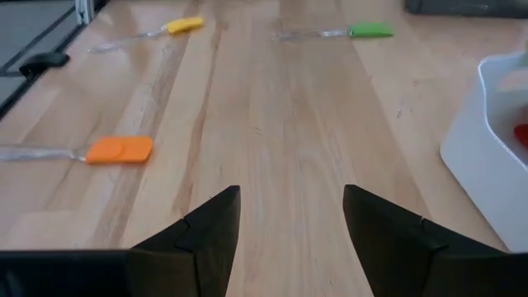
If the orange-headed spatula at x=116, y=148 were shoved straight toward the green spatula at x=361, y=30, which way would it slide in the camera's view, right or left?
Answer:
right
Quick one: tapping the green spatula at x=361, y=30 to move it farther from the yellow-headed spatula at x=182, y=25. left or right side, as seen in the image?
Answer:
left
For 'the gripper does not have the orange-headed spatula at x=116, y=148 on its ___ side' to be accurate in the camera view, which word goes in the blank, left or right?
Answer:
right
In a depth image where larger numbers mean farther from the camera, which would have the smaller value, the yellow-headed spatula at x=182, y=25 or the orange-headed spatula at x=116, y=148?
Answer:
the orange-headed spatula
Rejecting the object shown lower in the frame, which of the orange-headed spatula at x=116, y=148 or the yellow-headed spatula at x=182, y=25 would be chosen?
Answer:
the yellow-headed spatula
